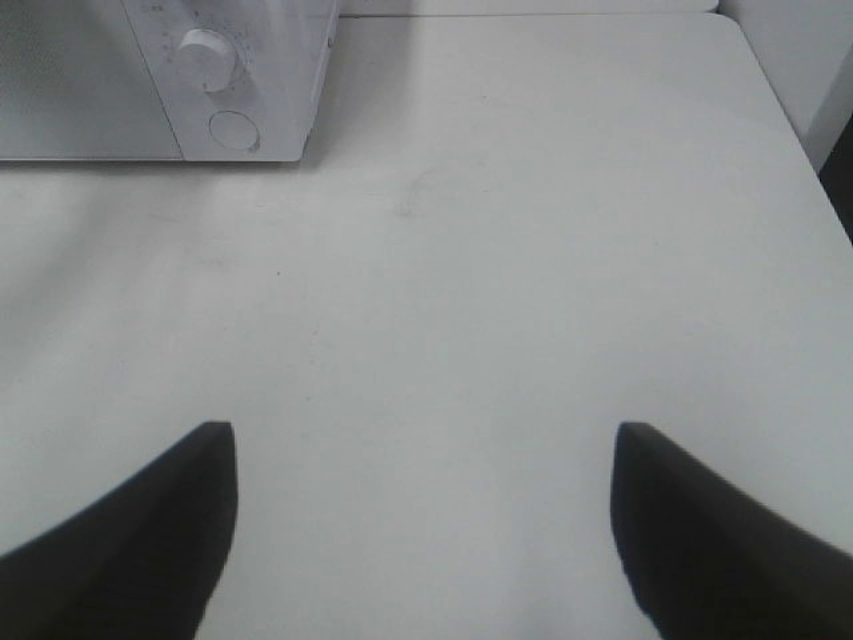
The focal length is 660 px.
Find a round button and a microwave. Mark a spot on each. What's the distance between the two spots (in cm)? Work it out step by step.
Round button: at (205, 59), depth ~ 43.3 cm
Microwave: at (108, 79), depth ~ 46.7 cm
Offset in the image plane ~ 7.9 cm
Depth offset = 46.7 - 43.3 = 3.4 cm
Straight-line distance = sqrt(offset in the image plane**2 + depth offset**2) = sqrt(7.9**2 + 3.4**2) = 8.6 cm
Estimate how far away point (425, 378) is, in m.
0.40
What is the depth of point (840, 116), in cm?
51.7
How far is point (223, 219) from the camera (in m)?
0.50
